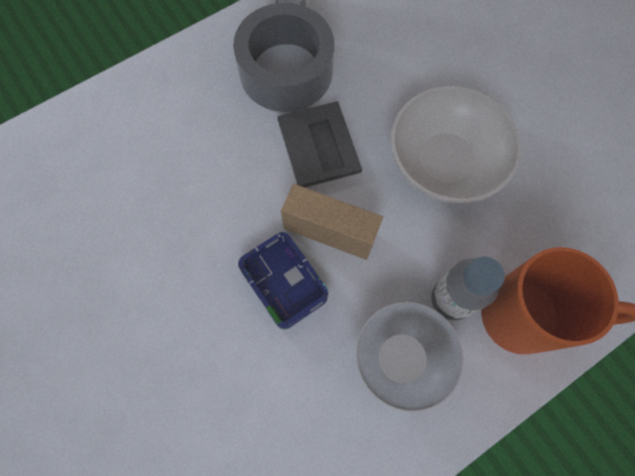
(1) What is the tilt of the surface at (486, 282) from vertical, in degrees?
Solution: 90
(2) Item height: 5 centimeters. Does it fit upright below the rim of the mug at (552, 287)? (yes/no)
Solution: Yes.
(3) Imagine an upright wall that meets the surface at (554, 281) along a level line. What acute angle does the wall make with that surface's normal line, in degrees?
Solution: 89
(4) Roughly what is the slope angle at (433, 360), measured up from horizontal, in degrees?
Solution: 45
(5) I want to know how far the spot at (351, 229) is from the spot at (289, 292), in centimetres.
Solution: 9
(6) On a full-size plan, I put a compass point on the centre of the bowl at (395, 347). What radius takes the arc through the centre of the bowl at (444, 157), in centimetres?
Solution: 22
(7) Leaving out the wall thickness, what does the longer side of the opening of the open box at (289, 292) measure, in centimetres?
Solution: 7
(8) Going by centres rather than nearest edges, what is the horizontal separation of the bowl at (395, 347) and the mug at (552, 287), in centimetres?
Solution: 13
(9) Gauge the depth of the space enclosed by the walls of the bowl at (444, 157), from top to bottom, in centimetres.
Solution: 3
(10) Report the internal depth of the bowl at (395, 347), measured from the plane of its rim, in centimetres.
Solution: 4
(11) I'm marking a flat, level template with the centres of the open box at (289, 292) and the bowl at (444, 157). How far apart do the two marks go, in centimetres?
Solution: 22
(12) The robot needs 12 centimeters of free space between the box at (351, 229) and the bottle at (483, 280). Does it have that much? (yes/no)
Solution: No.
